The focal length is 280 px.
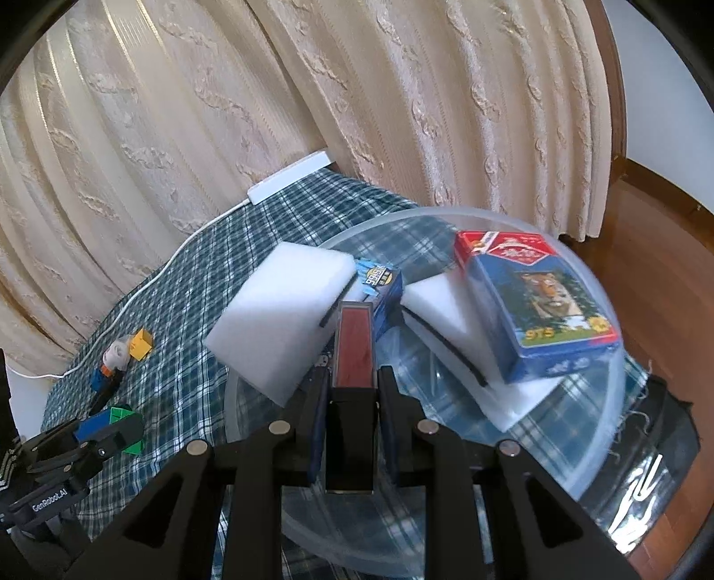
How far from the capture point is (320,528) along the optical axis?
0.11 meters

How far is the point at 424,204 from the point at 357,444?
1.848ft

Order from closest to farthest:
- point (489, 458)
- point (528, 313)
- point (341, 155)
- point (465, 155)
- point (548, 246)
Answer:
point (489, 458) < point (528, 313) < point (548, 246) < point (341, 155) < point (465, 155)

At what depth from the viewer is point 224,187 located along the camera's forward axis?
0.47 metres

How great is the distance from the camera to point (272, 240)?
0.34 metres

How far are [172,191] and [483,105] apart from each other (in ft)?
2.21

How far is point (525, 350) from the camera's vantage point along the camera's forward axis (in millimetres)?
80

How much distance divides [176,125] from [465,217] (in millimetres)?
506

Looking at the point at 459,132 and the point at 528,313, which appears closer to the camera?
the point at 528,313

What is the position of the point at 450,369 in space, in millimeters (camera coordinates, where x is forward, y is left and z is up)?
(128, -49, -33)

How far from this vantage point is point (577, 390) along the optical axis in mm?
103

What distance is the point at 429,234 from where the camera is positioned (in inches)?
8.51

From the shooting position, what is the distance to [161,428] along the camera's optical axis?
195 mm

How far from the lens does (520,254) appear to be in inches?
4.63

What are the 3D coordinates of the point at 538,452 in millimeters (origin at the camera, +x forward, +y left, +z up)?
(95, -90, -71)

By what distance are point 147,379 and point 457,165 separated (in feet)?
2.49

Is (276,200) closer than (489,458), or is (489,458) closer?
(489,458)

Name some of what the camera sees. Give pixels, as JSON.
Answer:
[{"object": "clear plastic bowl", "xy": [594, 455]}]
